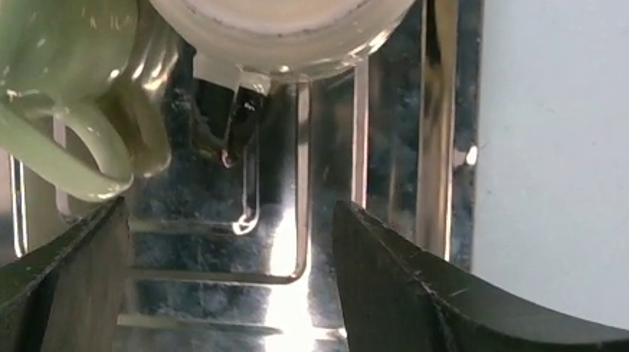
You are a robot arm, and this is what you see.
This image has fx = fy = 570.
### Based on this photo, does the end effector appear left of the handle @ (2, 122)? Reply YES or NO.
NO

### If the gripper moves 7 cm straight forward, do its fingertips overshoot the position level with the handle? Reply YES or NO.
YES

